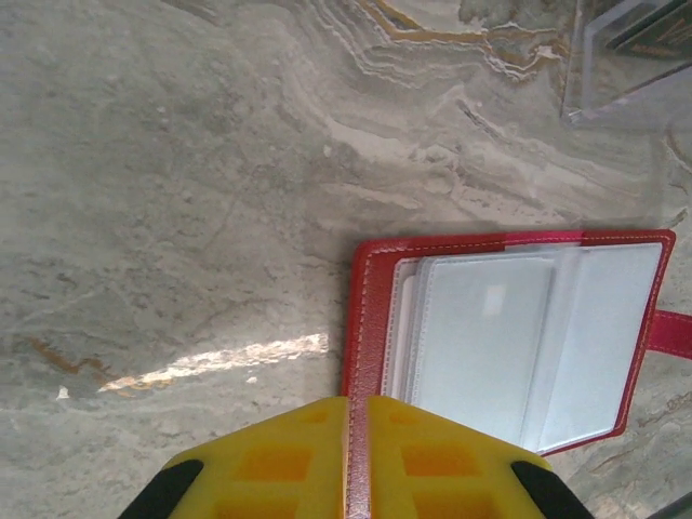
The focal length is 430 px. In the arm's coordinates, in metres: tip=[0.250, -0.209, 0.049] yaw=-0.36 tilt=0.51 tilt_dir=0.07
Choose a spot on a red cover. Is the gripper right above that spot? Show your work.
Red cover: pixel (666, 330)
Spot straight below the gripper: (299, 351)
Error right in the image ≈ 0.179 m
Error up in the image ≈ -0.024 m (measured parallel to the ground, though from here the point appears above the landing spot)
Image right, in the arm's axes = (cos(yaw), sin(yaw)) = (cos(-0.36), sin(-0.36)) = (0.936, -0.352)
Image up, in the arm's axes = (-sin(yaw), cos(yaw)) = (0.352, 0.936)
Move = error right × image right + error up × image up = 0.179 × (0.936, -0.352) + (-0.024) × (0.352, 0.936) = (0.159, -0.085) m
Target = tip + move = (0.250, -0.209) + (0.159, -0.085) = (0.409, -0.294) m
Distance to move = √(0.159² + (-0.085)²) = 0.180 m
Lined up (within 0.02 m)? 0.180 ≥ 0.02, so no
